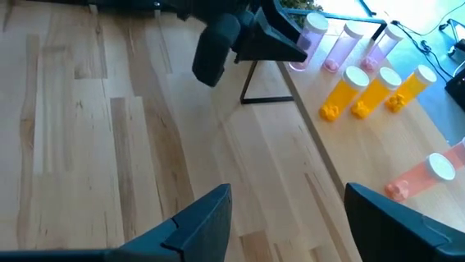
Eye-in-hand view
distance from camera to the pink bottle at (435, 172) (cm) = 23.4
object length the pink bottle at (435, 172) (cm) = 6.5
